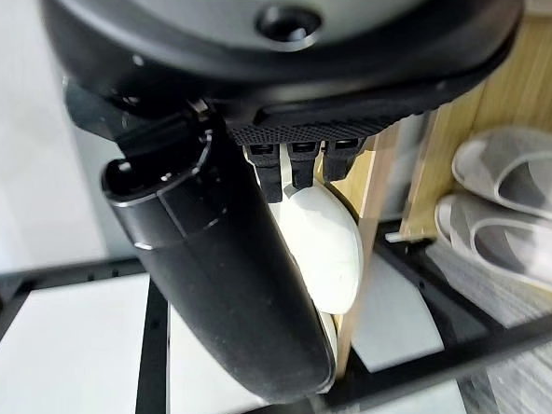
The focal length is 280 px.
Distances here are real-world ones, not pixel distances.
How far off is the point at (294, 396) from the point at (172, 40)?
4.0 inches
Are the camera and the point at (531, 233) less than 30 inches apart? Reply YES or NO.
YES
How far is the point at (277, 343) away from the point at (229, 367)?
0.6 inches
